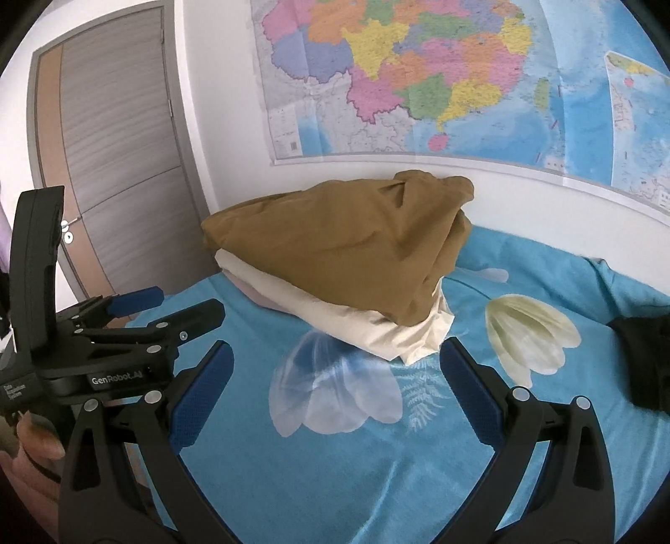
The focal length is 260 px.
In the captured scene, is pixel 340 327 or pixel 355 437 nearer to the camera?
pixel 355 437

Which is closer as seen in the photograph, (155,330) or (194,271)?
(155,330)

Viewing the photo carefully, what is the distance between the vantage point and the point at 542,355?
18.9 cm

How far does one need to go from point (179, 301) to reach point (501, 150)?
0.536 metres

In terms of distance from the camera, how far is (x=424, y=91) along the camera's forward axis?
11.31 inches

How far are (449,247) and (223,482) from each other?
0.285 meters

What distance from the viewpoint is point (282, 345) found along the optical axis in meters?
0.275

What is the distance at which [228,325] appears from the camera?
0.312 metres

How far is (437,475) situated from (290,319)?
237 millimetres

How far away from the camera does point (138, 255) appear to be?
2.501ft

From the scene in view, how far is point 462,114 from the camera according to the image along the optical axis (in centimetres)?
27.0

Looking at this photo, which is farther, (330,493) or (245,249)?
(245,249)

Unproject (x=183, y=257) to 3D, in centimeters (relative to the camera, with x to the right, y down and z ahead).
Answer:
(-60.1, -6.6, 89.9)

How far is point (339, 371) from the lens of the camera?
0.772ft

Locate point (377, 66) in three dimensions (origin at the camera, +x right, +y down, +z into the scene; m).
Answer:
(0.068, -0.332, 0.311)

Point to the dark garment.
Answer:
(645, 360)

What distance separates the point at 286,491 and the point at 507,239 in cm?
39.2

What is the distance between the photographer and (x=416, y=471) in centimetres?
14.0
